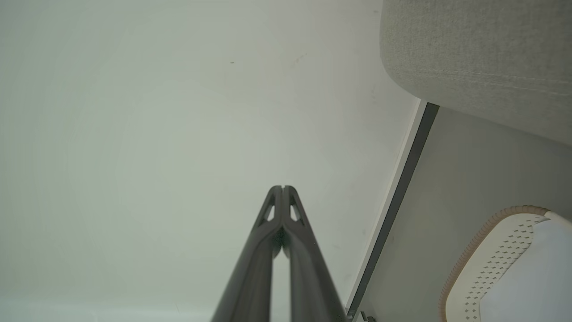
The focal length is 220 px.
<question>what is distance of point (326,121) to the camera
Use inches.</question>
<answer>24.6 inches</answer>
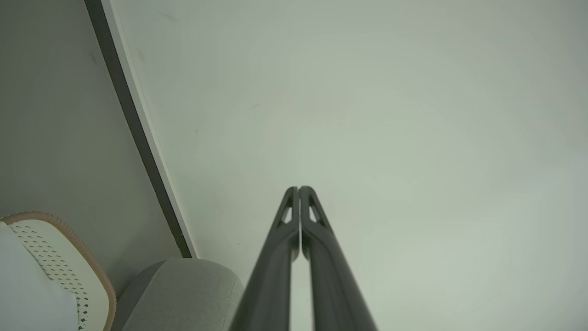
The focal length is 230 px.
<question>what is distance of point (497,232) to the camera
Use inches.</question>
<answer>32.3 inches</answer>
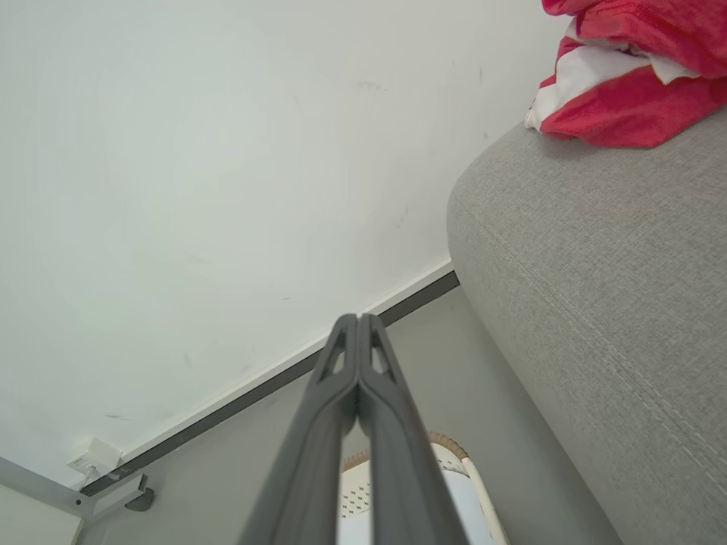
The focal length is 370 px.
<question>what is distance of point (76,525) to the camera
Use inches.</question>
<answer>30.4 inches</answer>
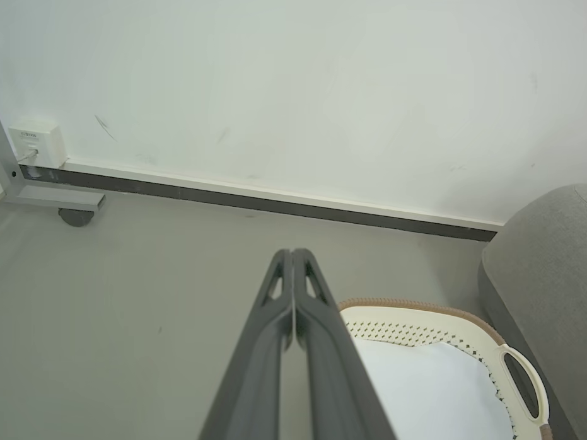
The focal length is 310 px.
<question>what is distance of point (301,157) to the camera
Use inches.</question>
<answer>29.6 inches</answer>
